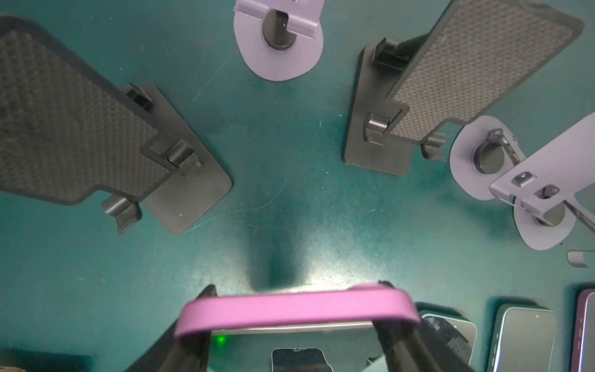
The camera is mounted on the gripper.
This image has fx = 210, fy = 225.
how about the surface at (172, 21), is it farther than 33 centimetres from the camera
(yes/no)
No
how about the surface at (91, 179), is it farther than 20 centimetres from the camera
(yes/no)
No
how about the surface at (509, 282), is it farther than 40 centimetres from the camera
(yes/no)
No
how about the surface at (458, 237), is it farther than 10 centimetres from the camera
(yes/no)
Yes
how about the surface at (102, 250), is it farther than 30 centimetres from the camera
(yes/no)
No
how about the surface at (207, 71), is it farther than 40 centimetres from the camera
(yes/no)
No
